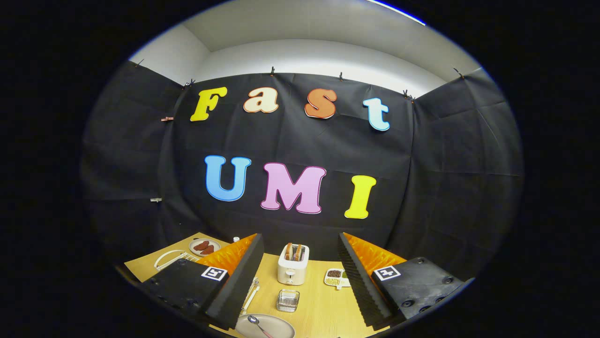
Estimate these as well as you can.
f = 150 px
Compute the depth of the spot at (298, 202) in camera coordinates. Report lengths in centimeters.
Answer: approx. 83.8 cm
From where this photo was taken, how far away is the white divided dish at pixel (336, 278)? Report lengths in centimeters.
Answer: approx. 55.2 cm
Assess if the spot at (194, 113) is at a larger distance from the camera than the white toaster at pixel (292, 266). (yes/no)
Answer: yes
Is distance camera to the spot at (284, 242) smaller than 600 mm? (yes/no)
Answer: no
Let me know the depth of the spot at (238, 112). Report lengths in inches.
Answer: approx. 33.3 in
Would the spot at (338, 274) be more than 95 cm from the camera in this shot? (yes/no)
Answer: no
